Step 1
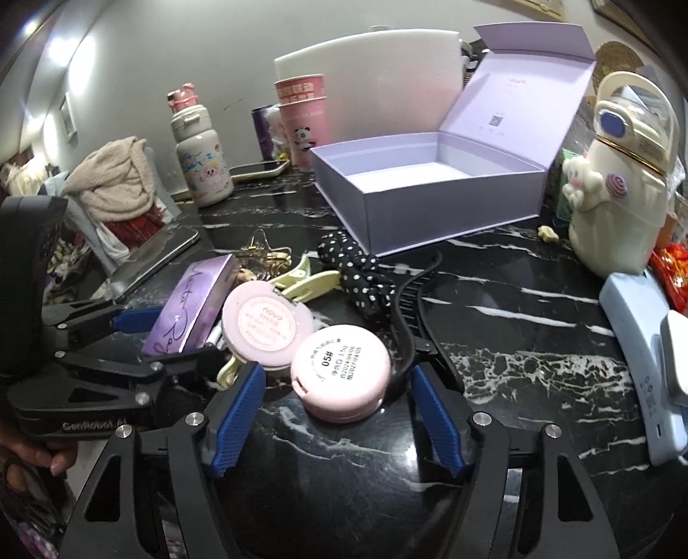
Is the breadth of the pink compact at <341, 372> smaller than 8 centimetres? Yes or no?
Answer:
yes
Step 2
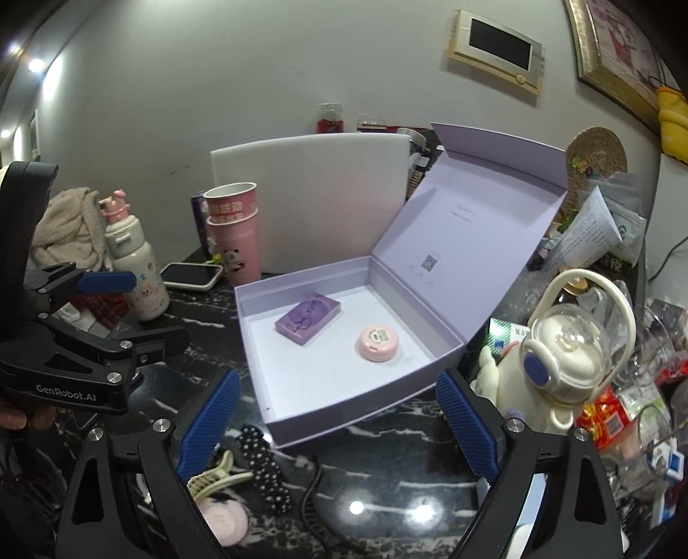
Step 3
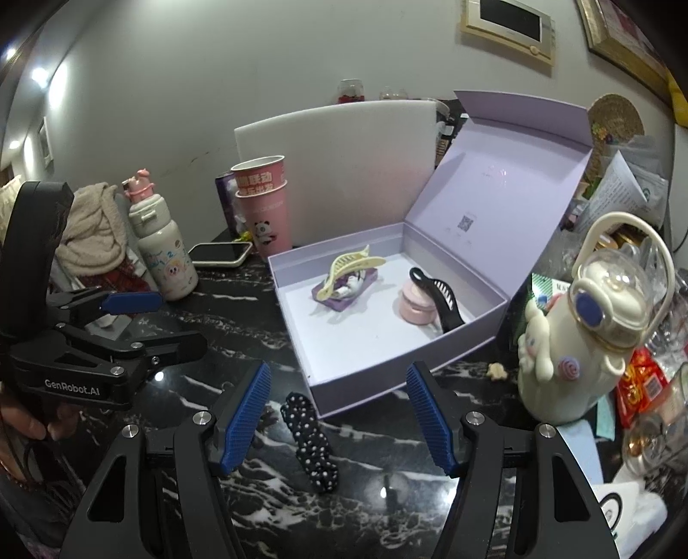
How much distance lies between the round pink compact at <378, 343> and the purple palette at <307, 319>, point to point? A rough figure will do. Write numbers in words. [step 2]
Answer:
eleven centimetres
